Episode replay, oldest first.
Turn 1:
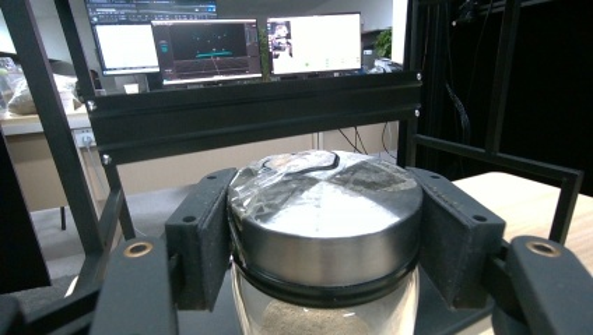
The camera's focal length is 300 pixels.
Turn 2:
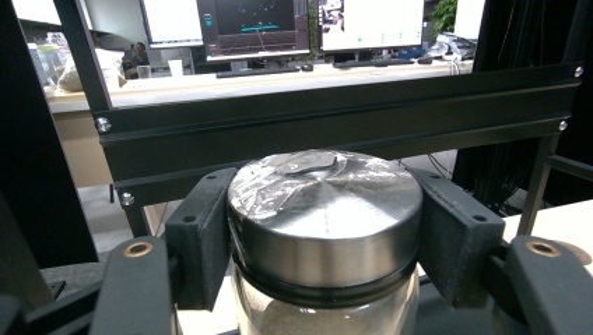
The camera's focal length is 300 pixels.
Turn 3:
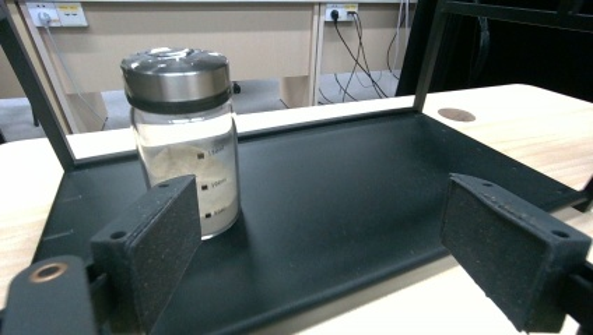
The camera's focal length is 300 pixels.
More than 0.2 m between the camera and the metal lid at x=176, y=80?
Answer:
no
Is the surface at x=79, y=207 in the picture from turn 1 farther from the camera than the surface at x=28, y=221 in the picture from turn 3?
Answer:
no
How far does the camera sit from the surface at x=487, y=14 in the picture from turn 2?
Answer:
1.151 m
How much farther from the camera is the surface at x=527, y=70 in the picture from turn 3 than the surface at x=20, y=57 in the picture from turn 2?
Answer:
0.297 m
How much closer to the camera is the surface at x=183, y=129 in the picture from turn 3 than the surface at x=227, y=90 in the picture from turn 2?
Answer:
1.219 m
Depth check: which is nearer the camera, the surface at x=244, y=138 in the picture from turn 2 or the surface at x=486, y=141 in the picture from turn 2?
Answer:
the surface at x=244, y=138 in the picture from turn 2
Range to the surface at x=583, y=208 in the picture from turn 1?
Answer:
0.486 m
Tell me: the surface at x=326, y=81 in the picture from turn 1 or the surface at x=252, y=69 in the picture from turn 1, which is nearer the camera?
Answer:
the surface at x=326, y=81 in the picture from turn 1
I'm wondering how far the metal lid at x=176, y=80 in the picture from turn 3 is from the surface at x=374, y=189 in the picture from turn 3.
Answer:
0.172 m
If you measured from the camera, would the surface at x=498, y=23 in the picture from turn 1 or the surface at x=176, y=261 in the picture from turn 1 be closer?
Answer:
the surface at x=176, y=261 in the picture from turn 1
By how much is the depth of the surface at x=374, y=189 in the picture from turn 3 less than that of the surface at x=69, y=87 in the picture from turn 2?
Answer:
1.036 m
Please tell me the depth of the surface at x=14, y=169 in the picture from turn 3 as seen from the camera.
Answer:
0.275 m
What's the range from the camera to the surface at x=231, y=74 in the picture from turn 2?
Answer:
1.571 m
